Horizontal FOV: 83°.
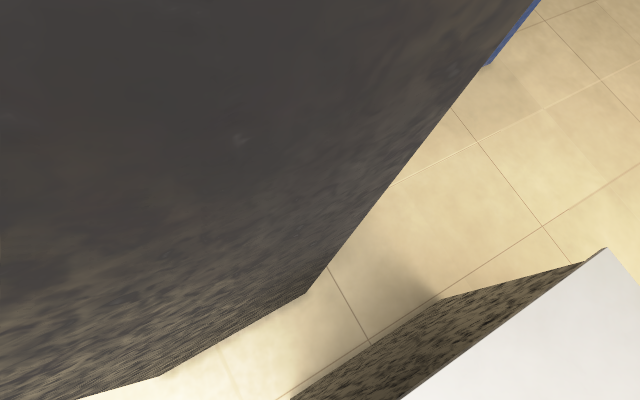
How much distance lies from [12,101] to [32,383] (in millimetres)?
533

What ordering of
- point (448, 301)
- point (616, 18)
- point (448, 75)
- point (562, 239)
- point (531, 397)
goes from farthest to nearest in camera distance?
1. point (616, 18)
2. point (562, 239)
3. point (448, 301)
4. point (531, 397)
5. point (448, 75)

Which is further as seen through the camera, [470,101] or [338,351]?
[470,101]

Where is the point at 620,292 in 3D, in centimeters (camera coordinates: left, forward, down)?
(-73.6, 87.9, 22.6)

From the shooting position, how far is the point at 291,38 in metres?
0.166

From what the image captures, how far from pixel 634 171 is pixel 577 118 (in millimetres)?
470

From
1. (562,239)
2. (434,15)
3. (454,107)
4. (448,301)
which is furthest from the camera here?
(454,107)

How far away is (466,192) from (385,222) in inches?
20.86

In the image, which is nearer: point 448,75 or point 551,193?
point 448,75

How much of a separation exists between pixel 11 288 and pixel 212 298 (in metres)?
0.399

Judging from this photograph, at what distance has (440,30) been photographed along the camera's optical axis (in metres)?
0.230

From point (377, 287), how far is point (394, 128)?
59.51 inches

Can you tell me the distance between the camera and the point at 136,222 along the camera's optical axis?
24.2cm

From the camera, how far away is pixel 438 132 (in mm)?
2165

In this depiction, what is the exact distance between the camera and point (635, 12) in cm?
290.2

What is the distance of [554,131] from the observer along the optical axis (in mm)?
2300

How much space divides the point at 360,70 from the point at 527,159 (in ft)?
7.632

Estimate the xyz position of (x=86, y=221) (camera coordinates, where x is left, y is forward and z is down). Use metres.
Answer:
(0.137, 0.210, 0.013)

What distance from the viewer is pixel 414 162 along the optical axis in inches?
81.11

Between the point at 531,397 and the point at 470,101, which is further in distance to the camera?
the point at 470,101

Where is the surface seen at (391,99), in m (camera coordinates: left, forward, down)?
(-0.056, 0.283, -0.079)

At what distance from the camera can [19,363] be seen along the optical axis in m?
0.377

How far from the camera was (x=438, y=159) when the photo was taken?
82.34 inches
